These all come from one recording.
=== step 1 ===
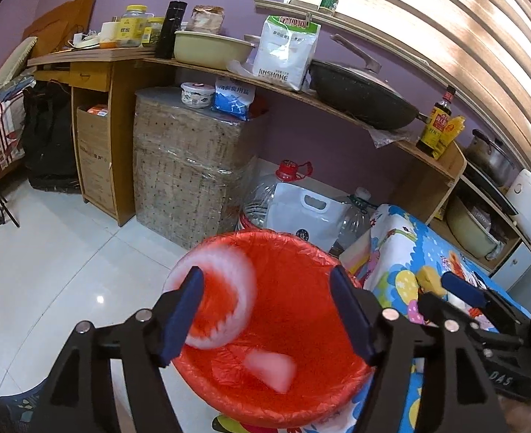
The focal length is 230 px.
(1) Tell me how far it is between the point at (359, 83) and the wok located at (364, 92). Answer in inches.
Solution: The distance is about 1.0 inches.
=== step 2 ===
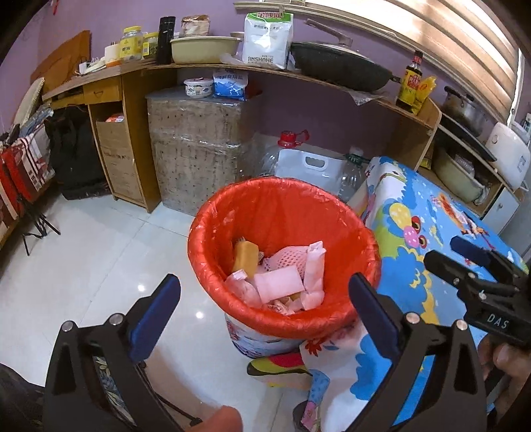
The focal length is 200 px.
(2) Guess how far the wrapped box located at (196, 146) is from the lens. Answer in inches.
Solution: That's 26.7 inches.
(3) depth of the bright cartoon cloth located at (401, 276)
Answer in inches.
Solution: That's 9.5 inches.
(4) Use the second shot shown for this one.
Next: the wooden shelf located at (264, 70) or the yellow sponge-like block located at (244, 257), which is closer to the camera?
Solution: the yellow sponge-like block
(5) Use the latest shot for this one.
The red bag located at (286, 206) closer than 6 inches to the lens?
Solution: nope
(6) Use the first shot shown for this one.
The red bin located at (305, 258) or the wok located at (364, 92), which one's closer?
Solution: The red bin is in front.
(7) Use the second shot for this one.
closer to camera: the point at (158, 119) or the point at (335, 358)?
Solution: the point at (335, 358)
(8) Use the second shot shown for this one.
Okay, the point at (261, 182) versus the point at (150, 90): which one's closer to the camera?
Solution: It looks like the point at (261, 182) is nearer.
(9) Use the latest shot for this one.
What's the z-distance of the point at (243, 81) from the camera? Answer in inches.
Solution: Depth: 21.4 inches.
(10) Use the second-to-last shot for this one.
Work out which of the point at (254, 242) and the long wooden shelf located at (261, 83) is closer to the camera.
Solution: The point at (254, 242) is in front.
